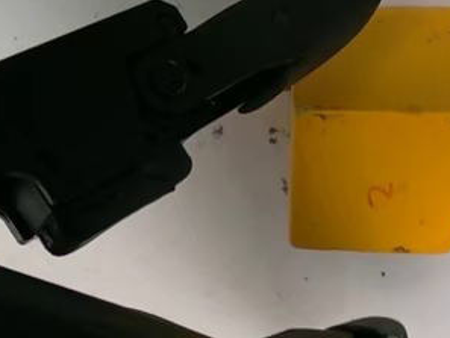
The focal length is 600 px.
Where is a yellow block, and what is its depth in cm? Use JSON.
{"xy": [393, 129], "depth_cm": 13.6}
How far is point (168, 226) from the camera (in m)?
0.242
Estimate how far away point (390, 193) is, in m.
0.149
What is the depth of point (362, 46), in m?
0.150
